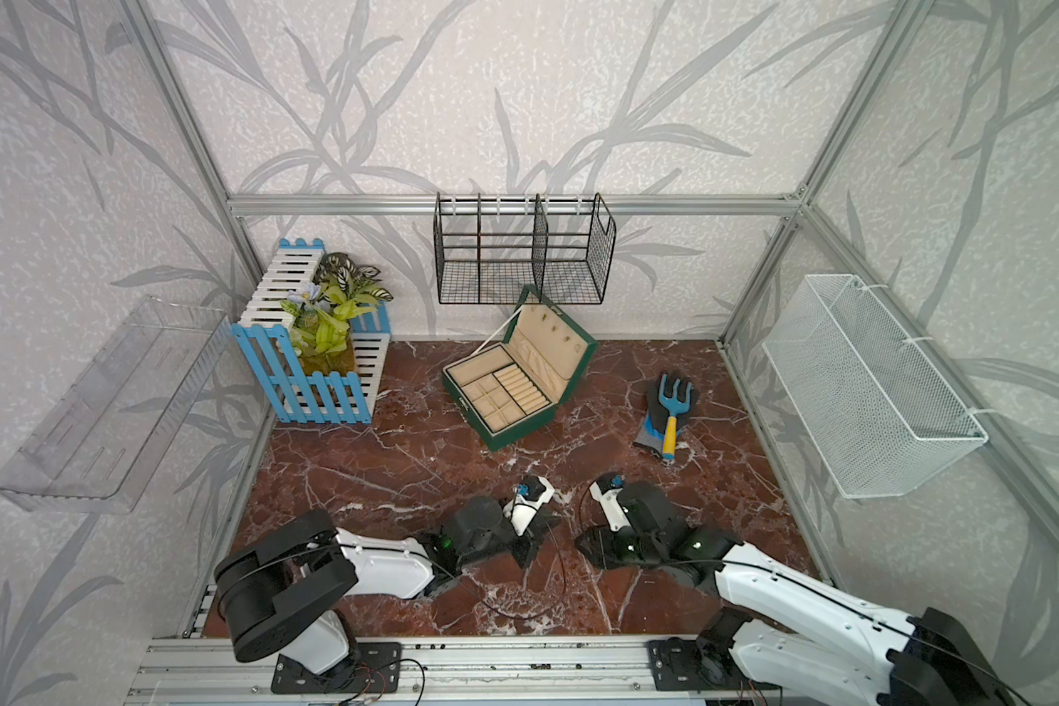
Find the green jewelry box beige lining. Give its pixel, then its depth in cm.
(505, 389), 105.2 cm
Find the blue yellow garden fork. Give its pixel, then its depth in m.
(674, 404), 1.073 m
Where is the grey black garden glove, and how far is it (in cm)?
(650, 439), 103.0 cm
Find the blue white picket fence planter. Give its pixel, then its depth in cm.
(264, 332), 86.4 cm
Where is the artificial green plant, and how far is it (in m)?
(320, 313), 0.899 m
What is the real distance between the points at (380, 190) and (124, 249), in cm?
46.1
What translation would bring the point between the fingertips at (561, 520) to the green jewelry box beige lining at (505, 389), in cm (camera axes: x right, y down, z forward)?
-8.8, -21.8, 25.5
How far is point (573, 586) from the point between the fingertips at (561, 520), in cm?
14.0
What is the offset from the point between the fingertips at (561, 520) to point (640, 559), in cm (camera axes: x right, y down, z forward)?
10.4, 2.9, -9.9
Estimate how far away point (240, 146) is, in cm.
89.0
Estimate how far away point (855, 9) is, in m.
0.733
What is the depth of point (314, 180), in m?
0.943
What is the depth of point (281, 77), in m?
0.800
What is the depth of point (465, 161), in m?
0.918
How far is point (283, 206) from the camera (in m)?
0.956
